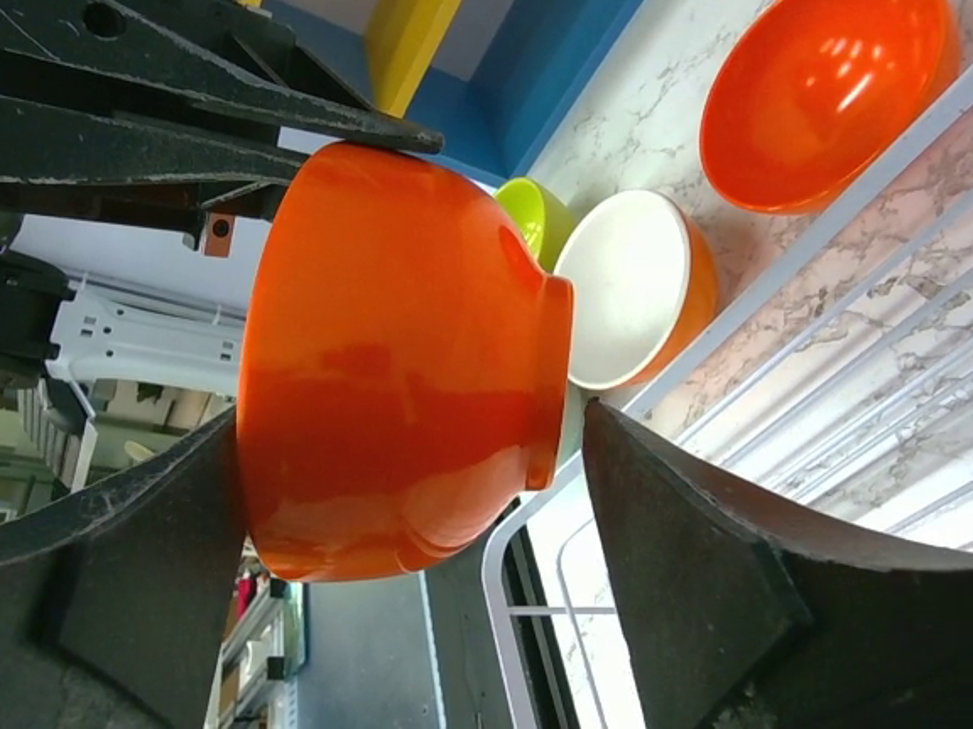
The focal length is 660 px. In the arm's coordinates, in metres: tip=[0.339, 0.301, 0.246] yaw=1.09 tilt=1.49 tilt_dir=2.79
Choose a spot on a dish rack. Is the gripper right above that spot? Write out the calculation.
Dish rack: pixel (847, 415)
Spot straight below the gripper: (947, 536)
Error right in the picture ~ -0.019 m
Error up in the picture ~ 0.059 m
Picture right, in the arm's axes = (cos(yaw), sin(yaw)) = (cos(1.09), sin(1.09)) = (0.462, 0.887)
Picture up, in the arm's axes = (-sin(yaw), cos(yaw)) = (-0.887, 0.462)
Move = error right * picture right + error up * picture up = -0.019 * (0.462, 0.887) + 0.059 * (-0.887, 0.462) = (-0.061, 0.010) m
Target = tip + move = (0.339, 0.301) + (-0.061, 0.010) = (0.278, 0.311) m
Length of the move = sqrt((-0.061)**2 + 0.010**2) = 0.062 m
Lined up (within 0.02 m)? 0.062 >= 0.02, so no
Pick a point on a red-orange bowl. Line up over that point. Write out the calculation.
Red-orange bowl: pixel (407, 331)
Spot straight below the gripper: (947, 536)
Error right in the picture ~ 0.025 m (as if seen from straight overhead; perspective puts the point's pixel left of the landing spot)
Error up in the picture ~ 0.005 m
Picture right, in the arm's axes = (cos(yaw), sin(yaw)) = (cos(1.09), sin(1.09)) = (0.462, 0.887)
Picture up, in the arm's axes = (-sin(yaw), cos(yaw)) = (-0.887, 0.462)
Move = error right * picture right + error up * picture up = 0.025 * (0.462, 0.887) + 0.005 * (-0.887, 0.462) = (0.007, 0.024) m
Target = tip + move = (0.339, 0.301) + (0.007, 0.024) = (0.346, 0.325) m
Length of the move = sqrt(0.007**2 + 0.024**2) = 0.025 m
Lined up before moving (within 0.02 m)? 0.025 >= 0.02, so no
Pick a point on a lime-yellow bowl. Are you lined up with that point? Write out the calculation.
Lime-yellow bowl: pixel (543, 218)
Spot straight below the gripper: (947, 536)
Error right in the picture ~ -0.141 m
Error up in the picture ~ 0.241 m
Picture right, in the arm's axes = (cos(yaw), sin(yaw)) = (cos(1.09), sin(1.09)) = (0.462, 0.887)
Picture up, in the arm's axes = (-sin(yaw), cos(yaw)) = (-0.887, 0.462)
Move = error right * picture right + error up * picture up = -0.141 * (0.462, 0.887) + 0.241 * (-0.887, 0.462) = (-0.279, -0.014) m
Target = tip + move = (0.339, 0.301) + (-0.279, -0.014) = (0.060, 0.287) m
Length of the move = sqrt((-0.279)**2 + (-0.014)**2) = 0.279 m
Lined up (within 0.02 m)? 0.279 >= 0.02, so no
